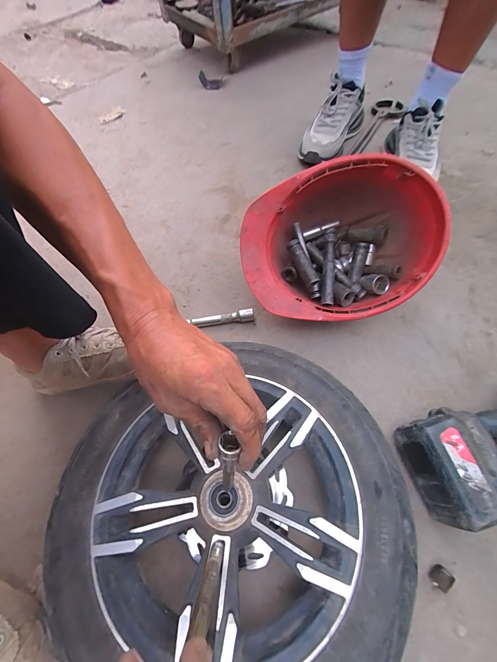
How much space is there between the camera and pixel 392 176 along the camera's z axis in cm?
40.7

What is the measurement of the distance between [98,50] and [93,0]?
0.48 metres

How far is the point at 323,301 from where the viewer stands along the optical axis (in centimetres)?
44.8

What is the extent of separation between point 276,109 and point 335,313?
783 mm

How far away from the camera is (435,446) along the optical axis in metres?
0.32

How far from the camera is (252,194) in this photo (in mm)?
662

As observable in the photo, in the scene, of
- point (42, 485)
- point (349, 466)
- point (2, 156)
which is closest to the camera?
point (2, 156)

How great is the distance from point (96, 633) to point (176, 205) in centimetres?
66.9

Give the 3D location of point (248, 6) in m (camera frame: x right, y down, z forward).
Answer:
(-0.001, -1.060, 0.934)

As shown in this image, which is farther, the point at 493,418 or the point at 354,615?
the point at 493,418

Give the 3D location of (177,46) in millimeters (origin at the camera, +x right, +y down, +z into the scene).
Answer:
(-279, -1126, 1132)

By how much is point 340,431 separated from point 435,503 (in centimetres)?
14.4

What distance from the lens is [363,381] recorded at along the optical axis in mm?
438

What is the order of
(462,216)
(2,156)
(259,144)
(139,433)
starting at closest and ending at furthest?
(2,156) → (139,433) → (462,216) → (259,144)

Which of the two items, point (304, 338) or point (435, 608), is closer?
point (435, 608)

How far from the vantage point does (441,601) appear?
0.32m

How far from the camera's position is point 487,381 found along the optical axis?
43.1 centimetres

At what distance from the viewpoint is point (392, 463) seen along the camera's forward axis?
1.004 feet

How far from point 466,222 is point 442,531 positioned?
57.3 cm

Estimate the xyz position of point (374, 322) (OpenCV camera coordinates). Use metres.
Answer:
(0.216, -0.014, 0.490)

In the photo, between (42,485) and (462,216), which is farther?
(462,216)

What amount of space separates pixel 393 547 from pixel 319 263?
387 mm

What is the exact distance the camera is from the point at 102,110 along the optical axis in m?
0.87
